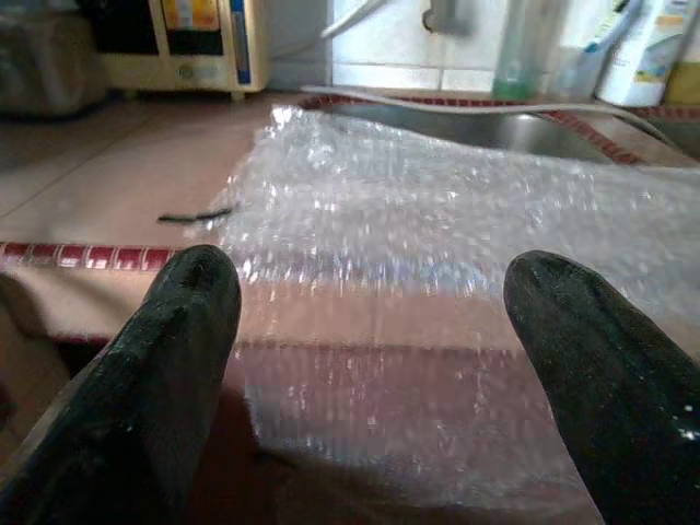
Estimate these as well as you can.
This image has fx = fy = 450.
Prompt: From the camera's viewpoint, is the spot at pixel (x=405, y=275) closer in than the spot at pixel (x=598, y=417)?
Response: no

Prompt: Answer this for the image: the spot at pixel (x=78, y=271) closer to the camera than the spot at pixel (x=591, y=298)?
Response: no

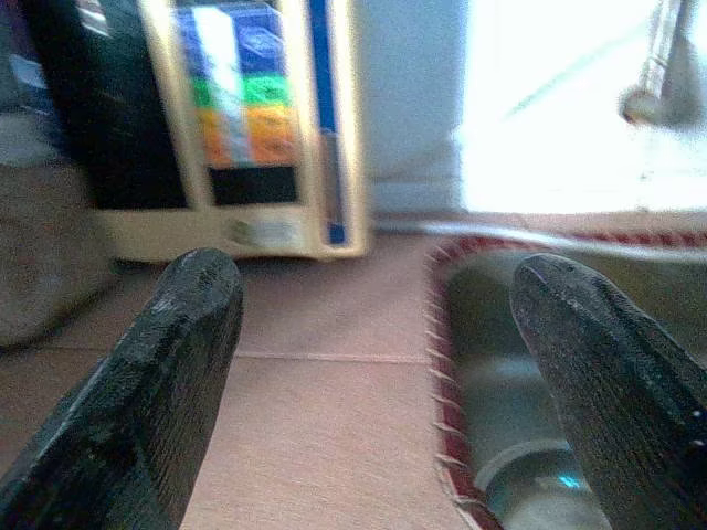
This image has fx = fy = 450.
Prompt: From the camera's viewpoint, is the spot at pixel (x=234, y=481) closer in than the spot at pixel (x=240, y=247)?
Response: yes

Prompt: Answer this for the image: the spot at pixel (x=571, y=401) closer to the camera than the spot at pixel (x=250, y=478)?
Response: yes

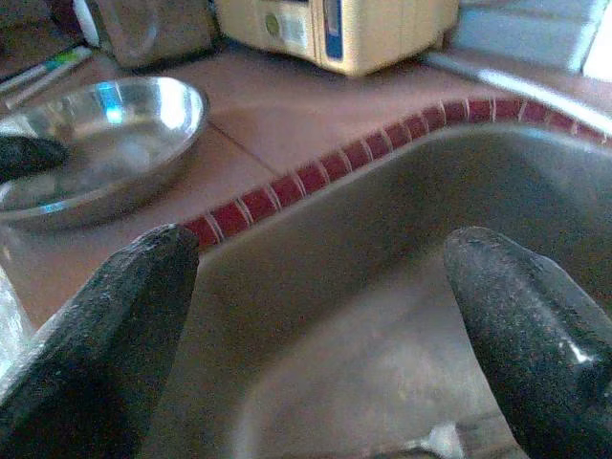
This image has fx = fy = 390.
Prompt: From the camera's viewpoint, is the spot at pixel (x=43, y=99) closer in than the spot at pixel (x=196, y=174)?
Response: no

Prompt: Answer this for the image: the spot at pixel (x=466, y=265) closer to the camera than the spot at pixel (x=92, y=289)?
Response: no

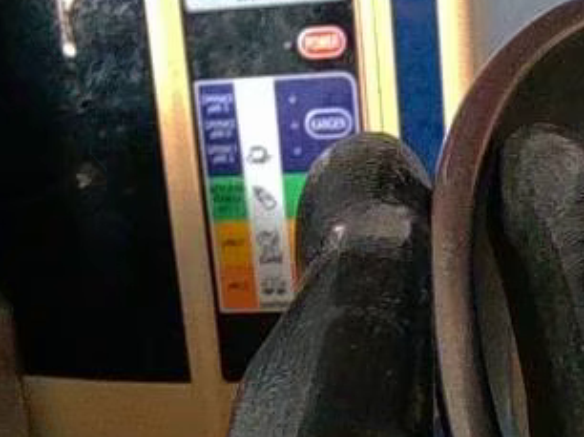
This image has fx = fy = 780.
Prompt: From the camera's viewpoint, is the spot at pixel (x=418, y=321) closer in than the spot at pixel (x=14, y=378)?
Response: yes

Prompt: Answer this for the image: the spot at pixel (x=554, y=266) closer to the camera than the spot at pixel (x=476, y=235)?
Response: yes

